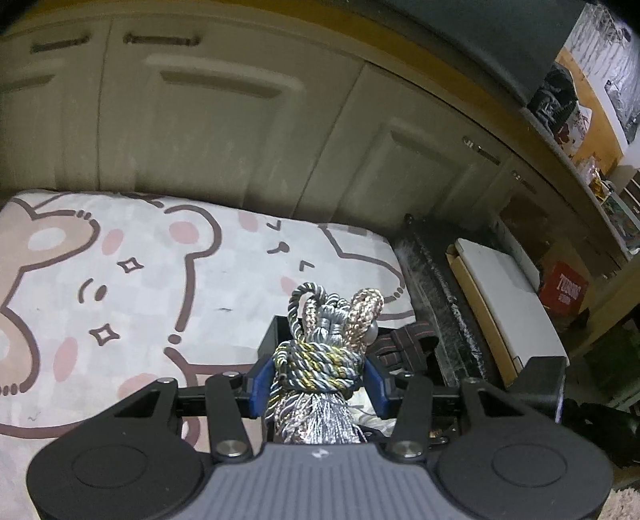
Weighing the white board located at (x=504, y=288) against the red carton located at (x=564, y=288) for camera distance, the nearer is the white board.
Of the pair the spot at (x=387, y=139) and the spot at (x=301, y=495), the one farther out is the spot at (x=387, y=139).
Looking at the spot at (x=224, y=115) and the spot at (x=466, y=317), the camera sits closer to the spot at (x=224, y=115).
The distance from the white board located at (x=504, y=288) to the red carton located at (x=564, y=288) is 27.1 centimetres.
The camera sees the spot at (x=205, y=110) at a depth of 32.9 centimetres.
